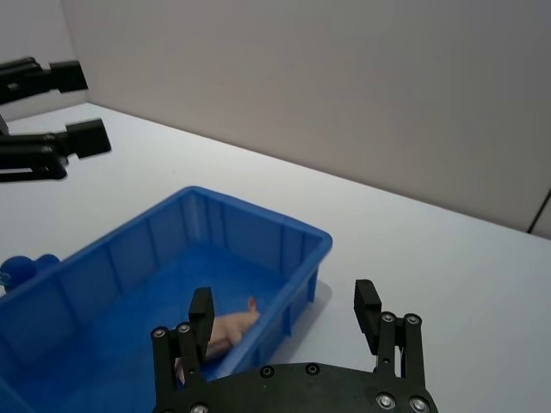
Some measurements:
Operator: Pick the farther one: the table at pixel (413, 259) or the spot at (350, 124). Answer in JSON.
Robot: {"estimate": "spot at (350, 124)"}
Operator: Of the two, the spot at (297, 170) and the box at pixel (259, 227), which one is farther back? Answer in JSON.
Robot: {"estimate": "spot at (297, 170)"}
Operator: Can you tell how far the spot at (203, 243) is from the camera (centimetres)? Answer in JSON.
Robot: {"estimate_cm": 39.9}
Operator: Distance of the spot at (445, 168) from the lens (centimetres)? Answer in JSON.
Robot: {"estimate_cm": 46.3}
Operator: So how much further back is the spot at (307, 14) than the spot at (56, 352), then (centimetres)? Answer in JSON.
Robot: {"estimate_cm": 18.5}
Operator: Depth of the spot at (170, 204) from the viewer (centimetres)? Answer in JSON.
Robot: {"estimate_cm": 35.3}
